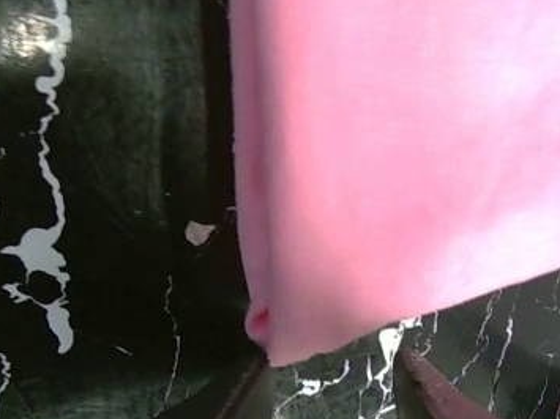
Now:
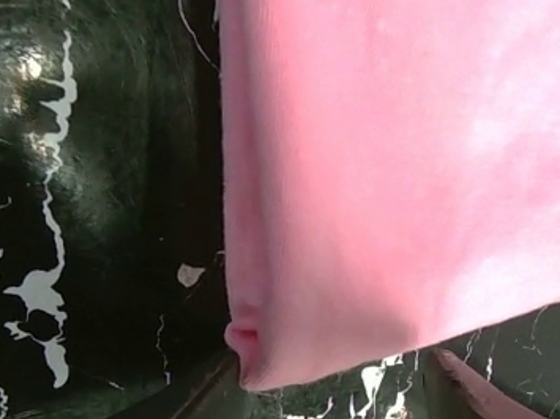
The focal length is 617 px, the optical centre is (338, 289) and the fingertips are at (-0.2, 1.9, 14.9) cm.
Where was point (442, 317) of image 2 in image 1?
[467, 276]
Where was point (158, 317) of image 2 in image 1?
[166, 278]
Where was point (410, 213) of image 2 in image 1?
[432, 164]
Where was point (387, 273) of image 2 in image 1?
[407, 231]
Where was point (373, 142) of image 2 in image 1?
[393, 85]
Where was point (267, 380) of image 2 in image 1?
[283, 352]
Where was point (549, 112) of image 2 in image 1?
out of view
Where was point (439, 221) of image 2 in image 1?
[465, 174]
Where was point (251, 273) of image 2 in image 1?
[263, 233]
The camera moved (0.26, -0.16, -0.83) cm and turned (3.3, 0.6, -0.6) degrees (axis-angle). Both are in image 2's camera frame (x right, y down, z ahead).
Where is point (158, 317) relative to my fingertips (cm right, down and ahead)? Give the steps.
In image 1: (166, 278)
Lens distortion: small
With the camera's turn undone = (166, 278) rotated by (-3.3, -0.6, 0.6) degrees = (159, 312)
Disparity in y = 312 - 317 = -5 px, too small to triangulate
Depth ≈ 13.7 cm
Right of the camera = (x - centre x) · depth / focal length = (158 - 338) · 13.7 / 617 = -4.0 cm
Down from the camera = (y - centre y) · depth / focal length = (317 - 289) · 13.7 / 617 = 0.6 cm
From the fingertips = (right, down, depth) - fingertips = (-4.0, 0.6, 13.7) - (-0.2, 1.9, 14.9) = (-3.8, -1.3, -1.2) cm
Would the fingertips close on that exact spot? maybe
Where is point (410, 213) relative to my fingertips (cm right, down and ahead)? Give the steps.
In image 1: (432, 164)
Lens distortion: small
With the camera's turn undone = (432, 164) rotated by (-3.3, -0.6, 0.6) degrees = (426, 202)
Disparity in x = 426 - 410 = 16 px
Pixels from centre = 426 - 338 = 88 px
Depth = (focal length · move right - pixels from centre · move ahead) / disparity = (617 · 0.26 - 88 · (-0.83)) / 16 = (160.42 - (-73.04)) / 16 = 233.46 / 16 = 14.6 cm
Right of the camera = (x - centre x) · depth / focal length = (410 - 338) · 14.6 / 617 = 1.7 cm
Down from the camera = (y - centre y) · depth / focal length = (213 - 289) · 14.6 / 617 = -1.8 cm
From the fingertips = (right, down, depth) - fingertips = (1.7, -1.8, 14.6) - (-0.2, 1.9, 14.9) = (1.9, -3.7, -0.3) cm
Would the fingertips close on that exact spot? no
